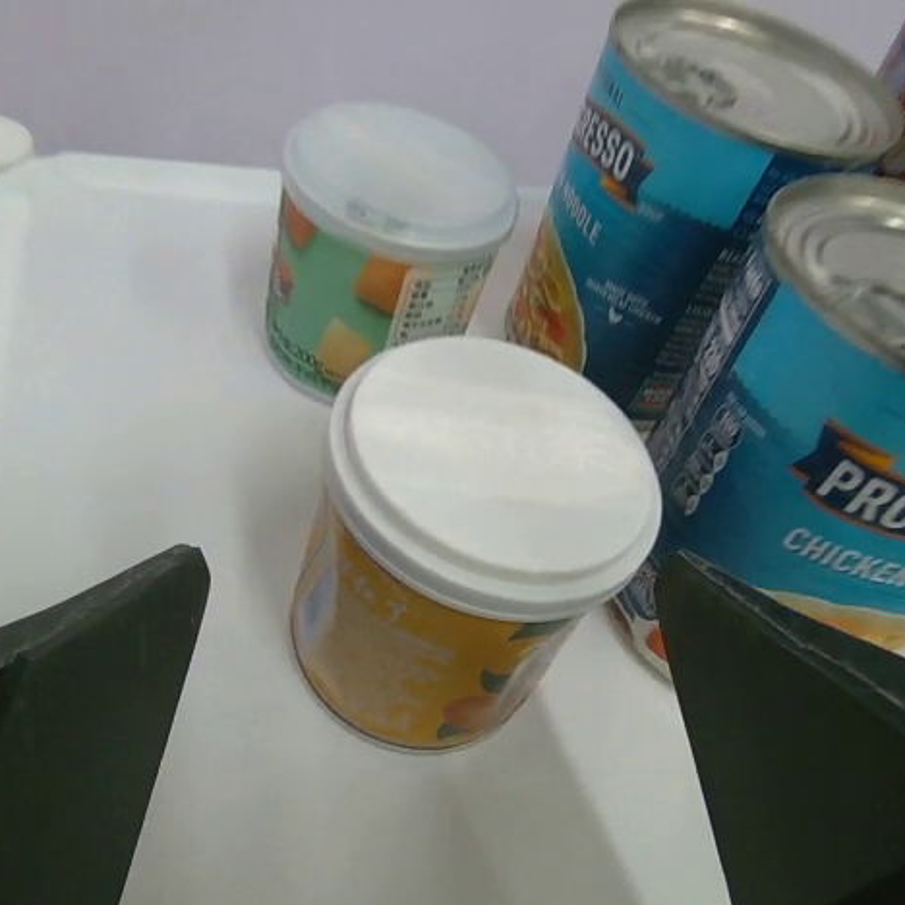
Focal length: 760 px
Prompt: How far must the jaws travel forward to reach the level of the blue can located at (718, 105)? Round it.
Response: 0.12 meters

Prompt: How far into the scene is the yellow-labelled jar located at (490, 507), counting from the camera? Round it.
Response: 0.13 meters

Prompt: what's the side-to-side gap from the fingers to the blue can located at (718, 105)
Round it.
Response: right 0.08 meters

Prompt: The yellow-labelled jar located at (490, 507), left of the hand or right of it?
Response: right

